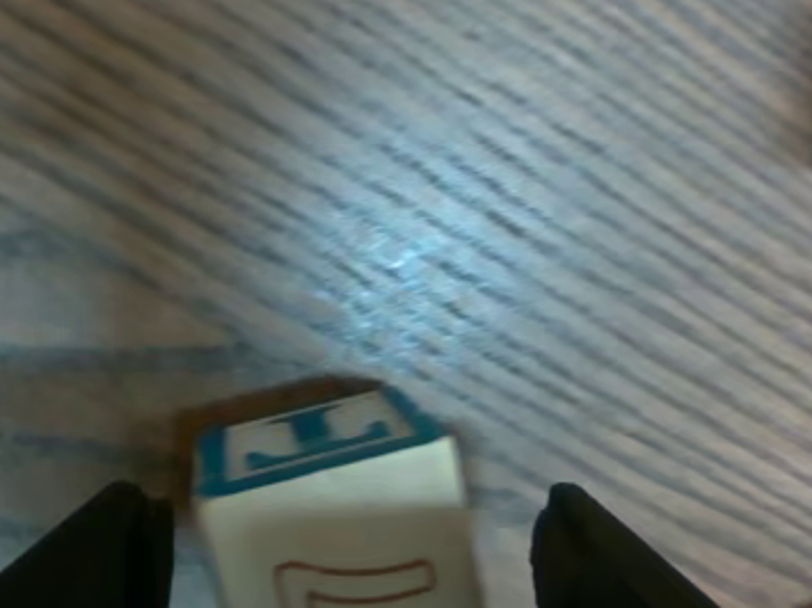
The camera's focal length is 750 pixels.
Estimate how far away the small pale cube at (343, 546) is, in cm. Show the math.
Real size ≈ 2.9 cm
Opposite edges: (216, 570), (470, 524)
Size in the image = √((470 − 216)² + (570 − 524)²) = 258 px
Depth = focal length × real size / size in the image = 750 × 2.9 / 258 = 8.4 cm
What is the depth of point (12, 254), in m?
0.105
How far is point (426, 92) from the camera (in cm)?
11.3
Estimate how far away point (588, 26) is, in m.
0.116
